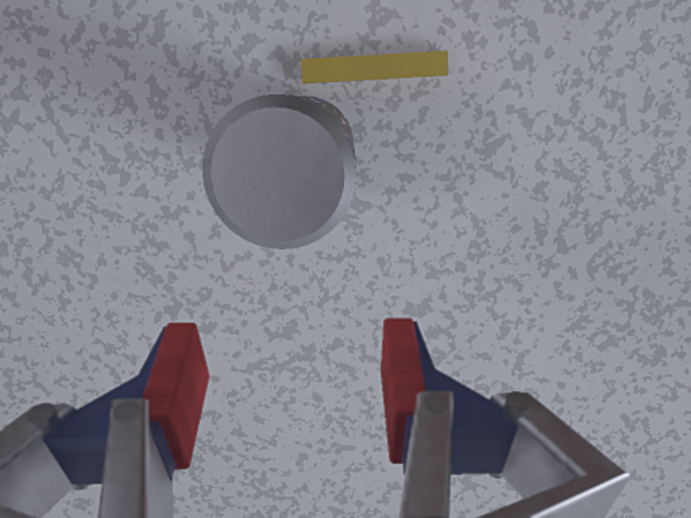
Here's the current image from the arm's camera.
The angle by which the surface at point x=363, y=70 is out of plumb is 90 degrees.
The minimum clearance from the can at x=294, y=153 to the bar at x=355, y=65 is 0.7cm.
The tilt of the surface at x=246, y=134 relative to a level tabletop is 0 degrees.
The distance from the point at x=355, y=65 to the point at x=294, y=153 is 13.0cm.
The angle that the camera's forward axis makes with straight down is 17 degrees.
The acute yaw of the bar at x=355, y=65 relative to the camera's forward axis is 85 degrees.
